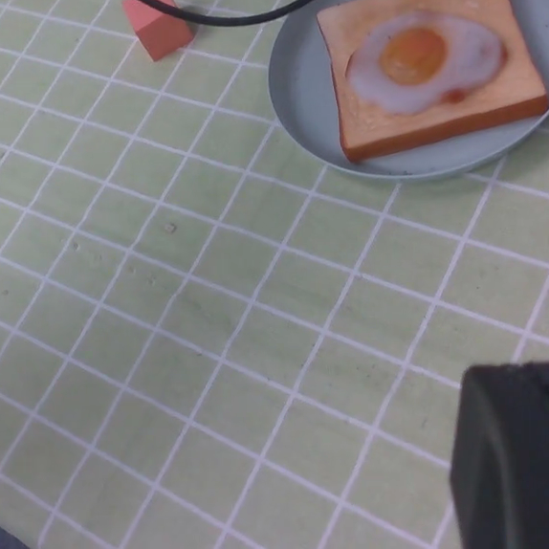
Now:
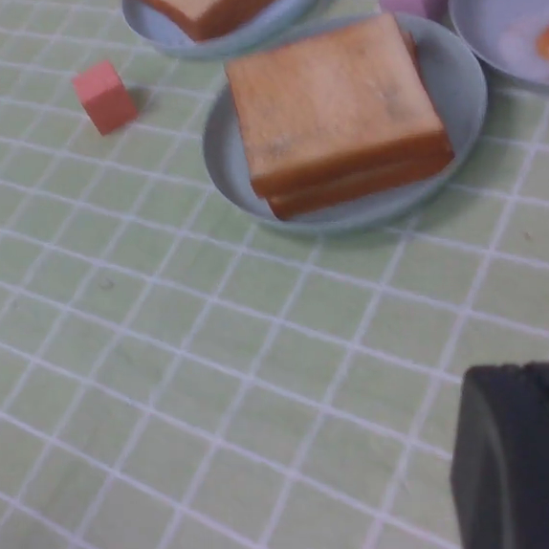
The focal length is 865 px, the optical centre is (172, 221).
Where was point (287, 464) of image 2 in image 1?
[367, 420]
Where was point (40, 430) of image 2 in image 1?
[111, 379]
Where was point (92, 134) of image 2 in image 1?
[143, 59]
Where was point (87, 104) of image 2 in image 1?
[139, 29]
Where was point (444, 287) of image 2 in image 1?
[532, 241]
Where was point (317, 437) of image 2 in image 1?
[400, 397]
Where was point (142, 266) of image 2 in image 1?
[206, 208]
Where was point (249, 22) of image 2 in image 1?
out of view
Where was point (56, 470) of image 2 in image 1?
[131, 420]
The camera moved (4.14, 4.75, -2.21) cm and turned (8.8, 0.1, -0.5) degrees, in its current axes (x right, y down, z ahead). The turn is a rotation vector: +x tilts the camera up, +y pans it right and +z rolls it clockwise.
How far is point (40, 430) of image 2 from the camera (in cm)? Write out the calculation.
Match in image 1: (111, 379)
Lens distortion: small
Without the rotation = (111, 379) rotated by (-8.8, -0.1, 0.5) degrees = (105, 521)
Shift in y = 521 - 430 = 91 px
Pixels from centre = 521 - 221 = 300 px
Depth = (focal length * move down - pixels from centre * move ahead) / shift = (865 * 4.75 - 300 * (-2.21)) / 91 = (4108.75 - (-663)) / 91 = 4771.75 / 91 = 52.4 cm
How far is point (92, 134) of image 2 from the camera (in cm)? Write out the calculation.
Match in image 1: (143, 59)
Lens distortion: small
Without the rotation = (143, 59) rotated by (-8.8, -0.1, 0.5) degrees = (143, 193)
Shift in y = 193 - 134 = 59 px
Pixels from centre = 193 - 221 = -28 px
Depth = (focal length * move down - pixels from centre * move ahead) / shift = (865 * 4.75 - (-28) * (-2.21)) / 59 = (4108.75 - 61.88) / 59 = 4046.87 / 59 = 68.6 cm
